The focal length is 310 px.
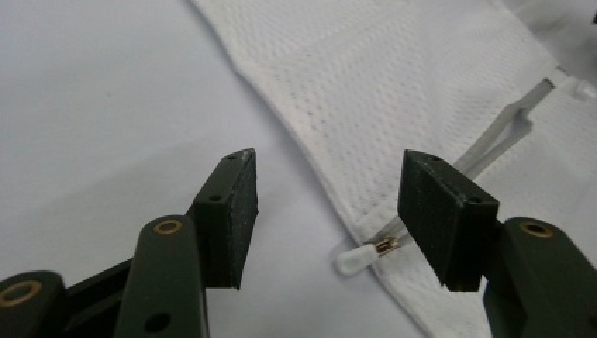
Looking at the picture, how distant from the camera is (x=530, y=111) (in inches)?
9.56

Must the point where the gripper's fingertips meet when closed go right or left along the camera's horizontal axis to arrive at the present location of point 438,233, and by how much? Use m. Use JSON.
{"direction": "right", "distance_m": 0.027}

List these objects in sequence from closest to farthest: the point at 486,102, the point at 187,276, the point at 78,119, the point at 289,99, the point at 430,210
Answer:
the point at 187,276 < the point at 430,210 < the point at 78,119 < the point at 289,99 < the point at 486,102

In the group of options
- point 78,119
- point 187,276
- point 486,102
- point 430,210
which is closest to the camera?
point 187,276

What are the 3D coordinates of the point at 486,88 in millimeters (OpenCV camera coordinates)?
(147, -63, 237)

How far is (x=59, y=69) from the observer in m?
0.14

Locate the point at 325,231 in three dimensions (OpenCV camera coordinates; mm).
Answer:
(14, 31, 152)

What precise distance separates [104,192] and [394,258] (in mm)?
138

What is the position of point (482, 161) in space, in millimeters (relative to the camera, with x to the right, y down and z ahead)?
(124, -5, 205)

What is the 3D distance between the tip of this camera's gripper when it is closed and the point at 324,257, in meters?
0.05

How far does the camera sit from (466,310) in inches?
6.25

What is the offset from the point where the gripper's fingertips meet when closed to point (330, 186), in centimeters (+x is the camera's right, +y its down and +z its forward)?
(0.6, 0.7, 4.7)

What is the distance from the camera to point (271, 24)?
18.9 cm

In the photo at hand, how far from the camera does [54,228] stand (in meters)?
0.12

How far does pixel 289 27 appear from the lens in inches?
7.59

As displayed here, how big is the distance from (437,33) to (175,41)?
0.20m

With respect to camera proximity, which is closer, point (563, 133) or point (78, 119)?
point (78, 119)

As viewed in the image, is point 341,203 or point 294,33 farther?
point 294,33

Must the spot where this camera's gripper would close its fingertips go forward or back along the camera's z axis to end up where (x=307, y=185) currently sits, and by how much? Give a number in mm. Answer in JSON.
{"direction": "forward", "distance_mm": 46}

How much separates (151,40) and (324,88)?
0.10 m

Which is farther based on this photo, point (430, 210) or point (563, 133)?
point (563, 133)

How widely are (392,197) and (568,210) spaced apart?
0.15 metres

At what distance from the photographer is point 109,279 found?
0.214 ft

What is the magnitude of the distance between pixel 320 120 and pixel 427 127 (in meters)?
0.08

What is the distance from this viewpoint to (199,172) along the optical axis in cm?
14.2

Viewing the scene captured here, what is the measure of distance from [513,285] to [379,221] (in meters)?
0.10

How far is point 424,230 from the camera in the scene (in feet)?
0.29
